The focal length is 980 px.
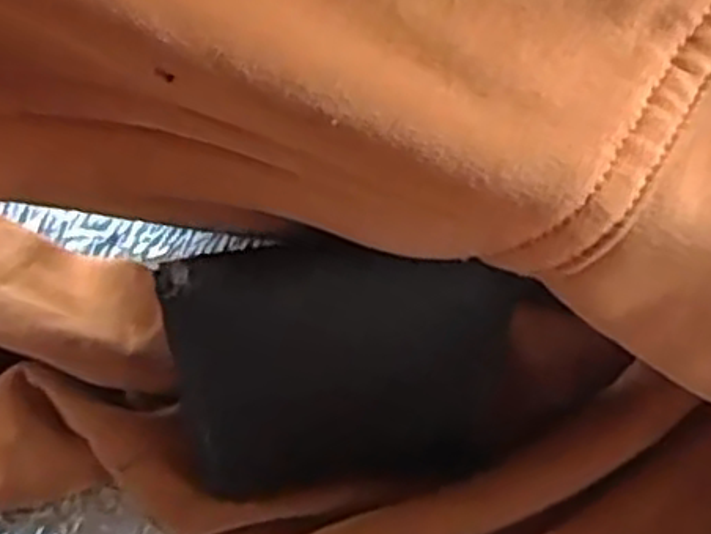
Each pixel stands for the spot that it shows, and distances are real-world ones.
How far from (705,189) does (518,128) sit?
0.138ft

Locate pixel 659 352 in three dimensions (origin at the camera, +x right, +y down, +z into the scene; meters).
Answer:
(0.067, 0.019, 0.218)

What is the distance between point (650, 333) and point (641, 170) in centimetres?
3.9

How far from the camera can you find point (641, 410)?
30.6 cm

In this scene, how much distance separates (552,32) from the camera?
19.8 cm

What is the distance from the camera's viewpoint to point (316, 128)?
0.622 ft

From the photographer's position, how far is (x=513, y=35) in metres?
0.20

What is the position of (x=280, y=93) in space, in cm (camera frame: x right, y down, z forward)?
(-1.4, -3.2, 18.5)

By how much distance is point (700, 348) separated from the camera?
21.7 cm

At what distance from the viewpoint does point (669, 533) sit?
0.30 m

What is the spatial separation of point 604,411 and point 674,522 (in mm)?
39

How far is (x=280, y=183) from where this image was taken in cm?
20.8

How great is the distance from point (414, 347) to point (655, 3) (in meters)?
0.10

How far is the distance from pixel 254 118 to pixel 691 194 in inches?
3.46

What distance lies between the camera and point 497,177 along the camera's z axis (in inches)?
7.50

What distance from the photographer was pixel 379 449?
0.975 ft

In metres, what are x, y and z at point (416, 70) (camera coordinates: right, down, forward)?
(0.012, -0.037, 0.193)
